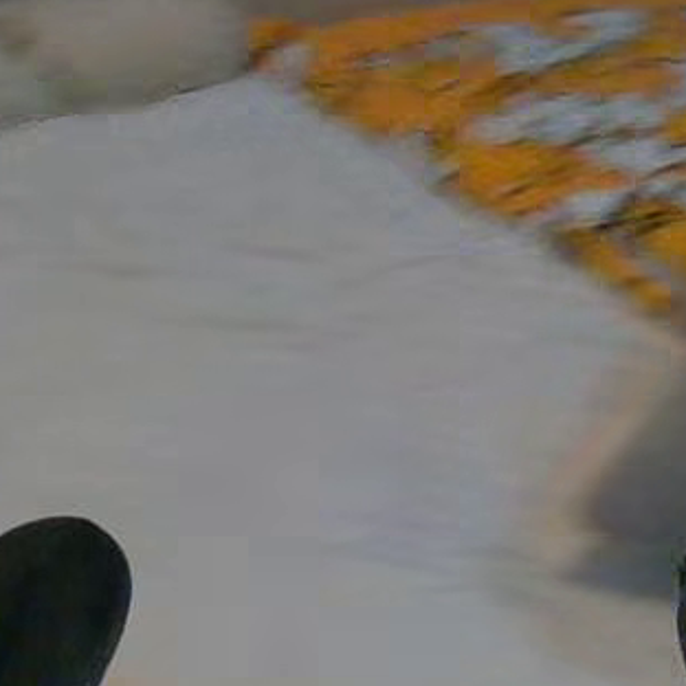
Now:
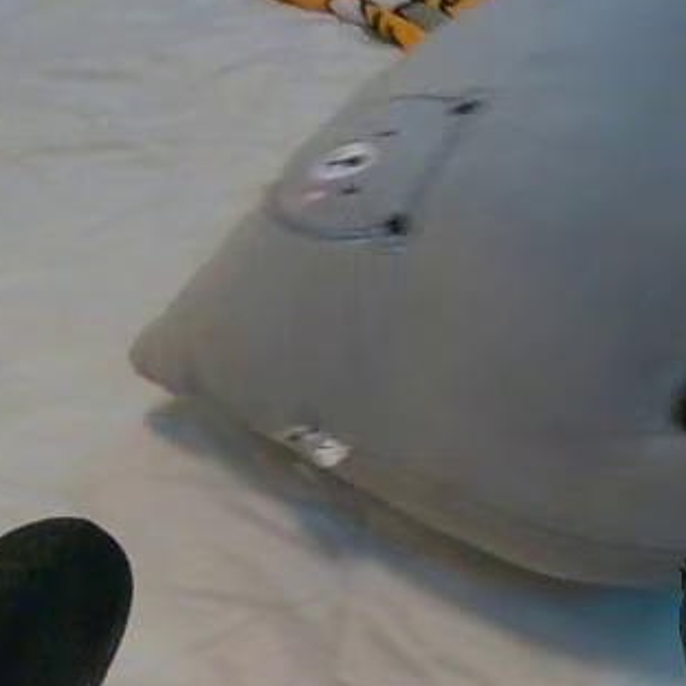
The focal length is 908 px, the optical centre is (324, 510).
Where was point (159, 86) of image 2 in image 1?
[332, 274]
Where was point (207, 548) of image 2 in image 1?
out of view
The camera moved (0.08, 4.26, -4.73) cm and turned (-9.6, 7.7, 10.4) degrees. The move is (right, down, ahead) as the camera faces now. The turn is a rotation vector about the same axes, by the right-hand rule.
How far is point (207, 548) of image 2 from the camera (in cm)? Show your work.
Same point in image 1: out of view, so can't triangulate
Depth by eye ≈ 37.3 cm
